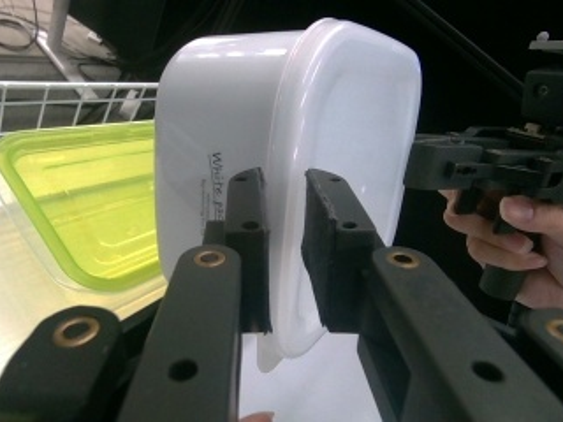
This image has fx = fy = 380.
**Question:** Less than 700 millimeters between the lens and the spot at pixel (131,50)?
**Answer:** no

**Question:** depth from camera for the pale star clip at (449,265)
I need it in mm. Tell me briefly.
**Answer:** I can't find the pale star clip in this picture.

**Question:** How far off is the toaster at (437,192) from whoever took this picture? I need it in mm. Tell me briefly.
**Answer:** I don't see any toaster in this image.

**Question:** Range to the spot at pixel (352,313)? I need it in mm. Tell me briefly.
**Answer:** The distance between the lens and the spot at pixel (352,313) is 86 millimeters.

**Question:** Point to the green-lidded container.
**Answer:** (83,199)

